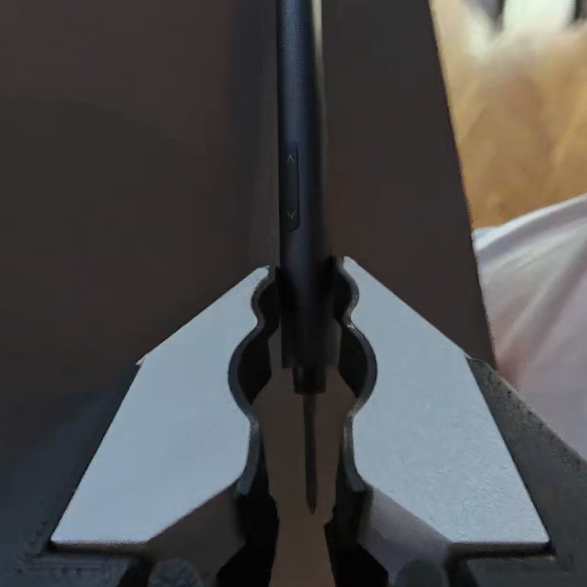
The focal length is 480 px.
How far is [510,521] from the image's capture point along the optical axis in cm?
6.4

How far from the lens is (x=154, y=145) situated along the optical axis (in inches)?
6.56

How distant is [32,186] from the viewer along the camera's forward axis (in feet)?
0.48

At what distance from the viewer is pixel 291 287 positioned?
0.15 meters

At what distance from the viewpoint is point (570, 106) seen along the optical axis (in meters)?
2.20

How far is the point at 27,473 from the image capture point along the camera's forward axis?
0.243ft

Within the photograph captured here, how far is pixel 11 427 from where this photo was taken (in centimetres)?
13.3

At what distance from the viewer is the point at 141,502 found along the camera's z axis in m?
0.07
